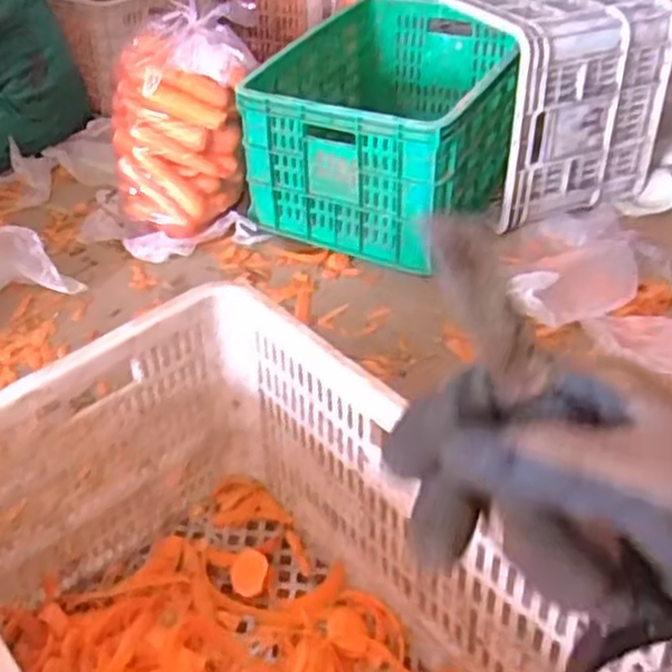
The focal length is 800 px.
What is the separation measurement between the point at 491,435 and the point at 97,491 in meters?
0.57

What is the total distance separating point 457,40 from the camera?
1491 millimetres

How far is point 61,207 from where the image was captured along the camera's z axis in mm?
1372

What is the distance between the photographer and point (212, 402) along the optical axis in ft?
2.77

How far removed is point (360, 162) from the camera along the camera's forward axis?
117.0cm

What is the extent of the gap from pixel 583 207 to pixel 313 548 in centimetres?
79.2

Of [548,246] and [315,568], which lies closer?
[315,568]

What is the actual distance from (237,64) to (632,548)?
3.556 ft

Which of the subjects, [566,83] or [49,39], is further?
[49,39]

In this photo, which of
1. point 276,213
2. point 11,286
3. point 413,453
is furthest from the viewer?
point 276,213

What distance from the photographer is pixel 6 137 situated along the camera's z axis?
1389mm

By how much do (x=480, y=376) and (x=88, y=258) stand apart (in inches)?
41.62

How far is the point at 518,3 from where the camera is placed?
1.25 meters

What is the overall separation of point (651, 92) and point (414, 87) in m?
0.45

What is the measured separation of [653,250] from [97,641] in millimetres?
958

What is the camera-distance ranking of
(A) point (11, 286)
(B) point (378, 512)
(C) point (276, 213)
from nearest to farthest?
(B) point (378, 512), (A) point (11, 286), (C) point (276, 213)

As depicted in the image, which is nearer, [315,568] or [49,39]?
[315,568]

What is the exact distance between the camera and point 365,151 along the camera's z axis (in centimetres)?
115.1

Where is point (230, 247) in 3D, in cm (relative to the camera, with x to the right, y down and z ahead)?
(-17.1, -14.4, 128.2)

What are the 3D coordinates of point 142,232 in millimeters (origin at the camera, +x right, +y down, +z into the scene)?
(-320, -169, 1285)

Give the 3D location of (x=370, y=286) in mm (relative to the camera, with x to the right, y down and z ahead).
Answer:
(47, -77, 1219)

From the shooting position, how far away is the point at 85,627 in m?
0.76

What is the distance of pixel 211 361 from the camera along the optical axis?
0.81 metres
